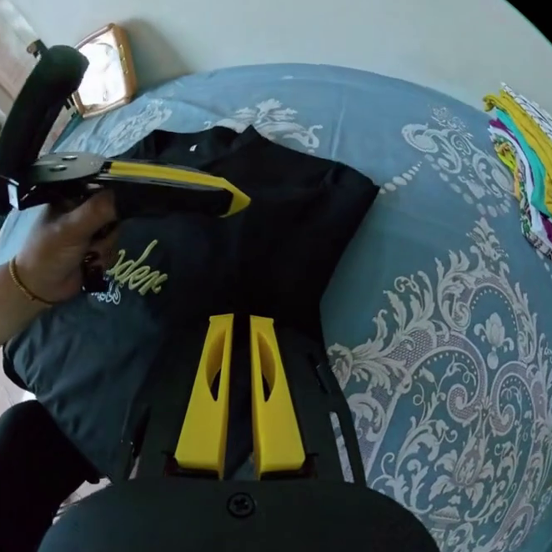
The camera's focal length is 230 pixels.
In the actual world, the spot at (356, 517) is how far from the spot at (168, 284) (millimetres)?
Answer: 321 mm or so.
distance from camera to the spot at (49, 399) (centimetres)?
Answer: 23.2 cm.
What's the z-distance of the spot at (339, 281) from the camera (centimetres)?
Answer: It's roughly 28.4 cm from the lens.
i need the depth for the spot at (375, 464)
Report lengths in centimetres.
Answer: The spot at (375, 464) sits about 18.2 cm away.
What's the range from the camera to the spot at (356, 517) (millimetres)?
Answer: Its depth is about 34 mm.
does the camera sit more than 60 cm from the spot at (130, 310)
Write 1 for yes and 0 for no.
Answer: 0
